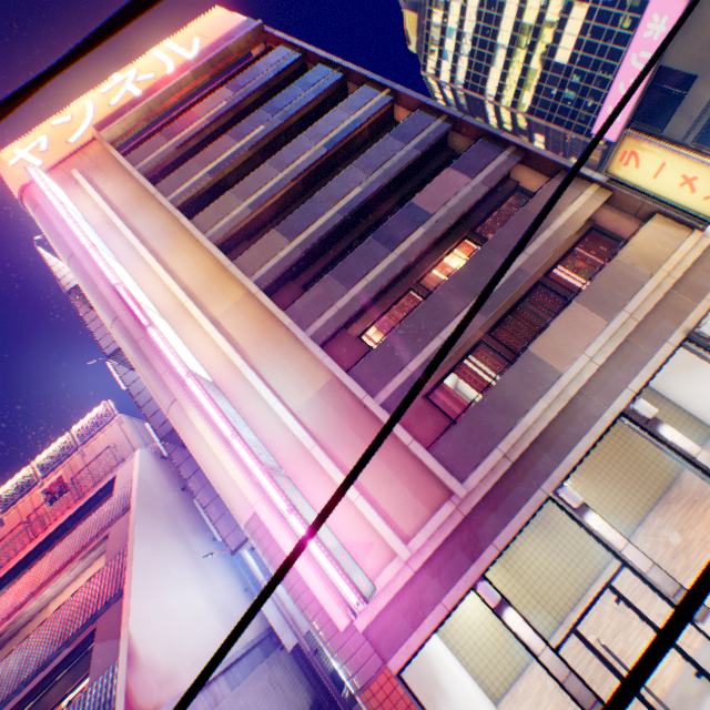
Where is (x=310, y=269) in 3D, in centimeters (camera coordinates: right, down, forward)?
(-176, -337, 1391)

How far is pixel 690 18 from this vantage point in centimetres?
1442

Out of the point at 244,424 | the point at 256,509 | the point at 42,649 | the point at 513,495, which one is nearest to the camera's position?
the point at 513,495

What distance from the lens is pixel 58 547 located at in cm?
1438

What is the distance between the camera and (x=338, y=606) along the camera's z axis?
8102 millimetres

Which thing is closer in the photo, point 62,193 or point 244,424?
point 244,424

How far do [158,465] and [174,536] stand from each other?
4.25 meters

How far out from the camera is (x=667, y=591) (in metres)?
7.47

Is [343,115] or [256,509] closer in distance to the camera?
[256,509]

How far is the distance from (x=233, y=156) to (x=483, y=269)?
11.7 m

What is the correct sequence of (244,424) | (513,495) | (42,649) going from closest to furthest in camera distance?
(513,495), (244,424), (42,649)

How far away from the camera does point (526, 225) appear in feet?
37.2

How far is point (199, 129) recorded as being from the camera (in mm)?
16547

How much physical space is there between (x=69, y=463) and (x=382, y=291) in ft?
59.8

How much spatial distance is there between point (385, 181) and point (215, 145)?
8.32m

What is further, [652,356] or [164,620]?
[164,620]

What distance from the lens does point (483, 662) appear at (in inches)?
521

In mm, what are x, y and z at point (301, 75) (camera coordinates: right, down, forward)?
(-2816, -14601, 18578)

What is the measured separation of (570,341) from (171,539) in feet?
49.8

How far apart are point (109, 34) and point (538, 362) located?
1012 cm

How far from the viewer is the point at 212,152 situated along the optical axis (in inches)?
618

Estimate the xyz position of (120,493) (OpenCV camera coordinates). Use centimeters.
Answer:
(-977, 575, 1479)

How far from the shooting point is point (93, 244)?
40.4ft
